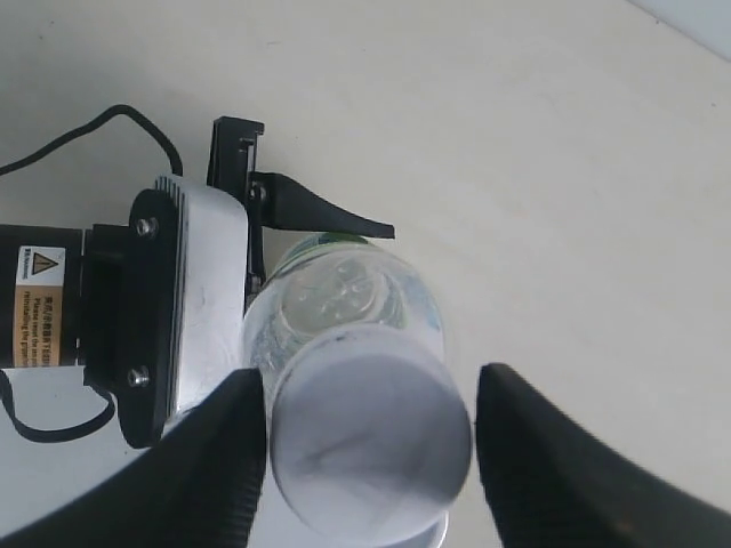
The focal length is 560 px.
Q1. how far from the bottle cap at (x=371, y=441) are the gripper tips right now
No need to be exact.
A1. It measures 2 cm.

